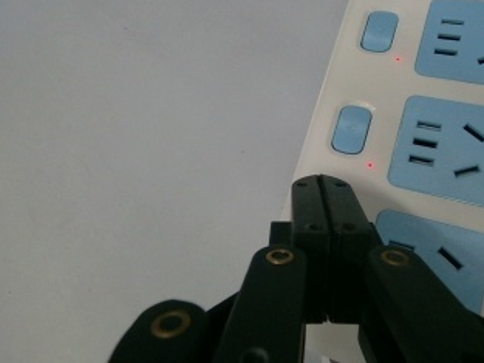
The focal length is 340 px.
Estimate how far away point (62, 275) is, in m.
0.162
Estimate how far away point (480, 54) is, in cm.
11.5
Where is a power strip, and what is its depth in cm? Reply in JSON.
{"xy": [418, 133], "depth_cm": 11.2}
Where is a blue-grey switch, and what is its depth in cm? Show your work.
Pixel: (384, 19)
Edge pixels: (365, 27), (393, 35)
Span in the image = √((393 − 365)² + (35 − 27)²) = 29 px
Real span ≈ 1.1 cm
Depth = focal length × real span / span in the image = 340 × 1.1 / 29 = 12.9 cm
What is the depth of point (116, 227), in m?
0.162
